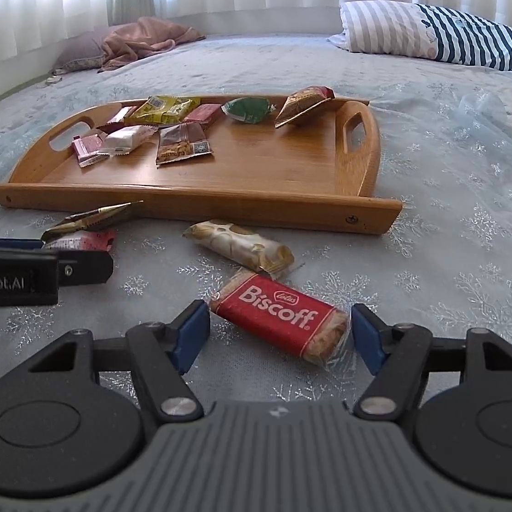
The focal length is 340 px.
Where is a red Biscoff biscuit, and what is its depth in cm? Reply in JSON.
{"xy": [284, 317], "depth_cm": 13.7}
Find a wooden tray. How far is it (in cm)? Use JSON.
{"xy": [266, 173], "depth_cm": 27.8}
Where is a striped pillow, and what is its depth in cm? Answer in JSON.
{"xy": [443, 33], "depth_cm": 95.8}
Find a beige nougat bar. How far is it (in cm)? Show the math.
Location: (238, 248)
Edge pixels: (233, 261), (247, 229)
Span in pixels = sqrt((247 - 233)^2 + (261 - 229)^2) = 35 px
Physical span: about 2.1 cm
Distance from the camera = focal length * physical span / span in pixels = 340 * 2.1 / 35 = 20.4 cm
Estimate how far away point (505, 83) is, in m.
0.78
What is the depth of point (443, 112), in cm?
40.5
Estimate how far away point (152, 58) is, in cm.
95.8
